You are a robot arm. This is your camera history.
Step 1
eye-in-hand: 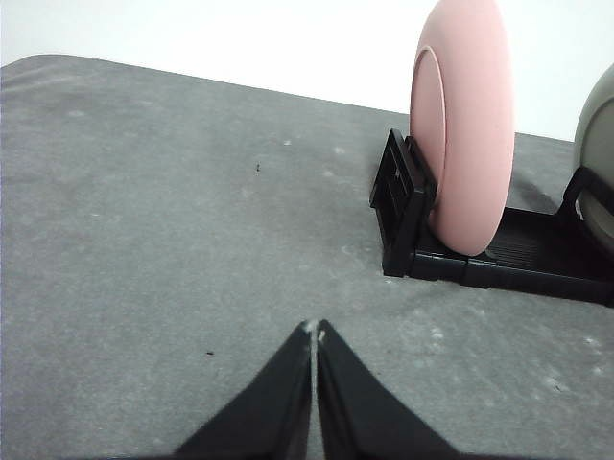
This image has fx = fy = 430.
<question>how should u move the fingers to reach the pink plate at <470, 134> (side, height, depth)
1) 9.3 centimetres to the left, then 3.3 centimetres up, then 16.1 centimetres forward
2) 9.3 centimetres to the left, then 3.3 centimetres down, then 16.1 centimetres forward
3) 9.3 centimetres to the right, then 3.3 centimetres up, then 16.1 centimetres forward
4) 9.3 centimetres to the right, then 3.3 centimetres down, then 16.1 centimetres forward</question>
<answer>3</answer>
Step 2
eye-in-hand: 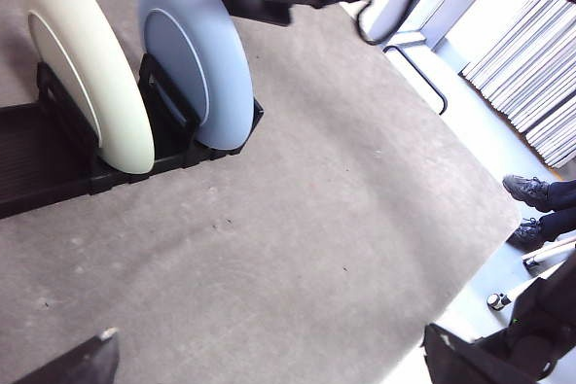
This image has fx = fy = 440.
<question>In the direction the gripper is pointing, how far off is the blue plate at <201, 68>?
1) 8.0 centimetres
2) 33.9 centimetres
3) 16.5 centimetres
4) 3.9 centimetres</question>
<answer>2</answer>
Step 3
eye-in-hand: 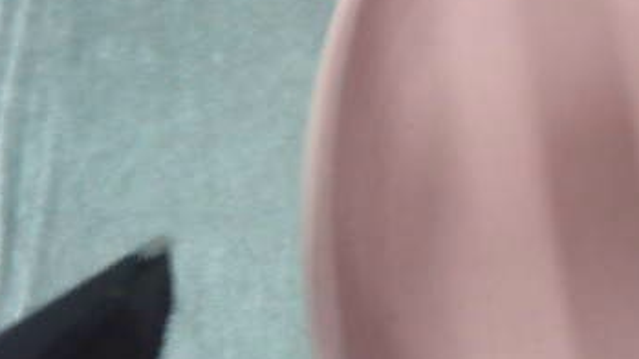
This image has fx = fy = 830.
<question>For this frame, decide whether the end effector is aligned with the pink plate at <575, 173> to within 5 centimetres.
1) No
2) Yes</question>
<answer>2</answer>
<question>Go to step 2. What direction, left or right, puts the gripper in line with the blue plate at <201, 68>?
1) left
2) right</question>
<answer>1</answer>
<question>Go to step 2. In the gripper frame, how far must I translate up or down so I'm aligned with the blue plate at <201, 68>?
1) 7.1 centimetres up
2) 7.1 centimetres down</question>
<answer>1</answer>
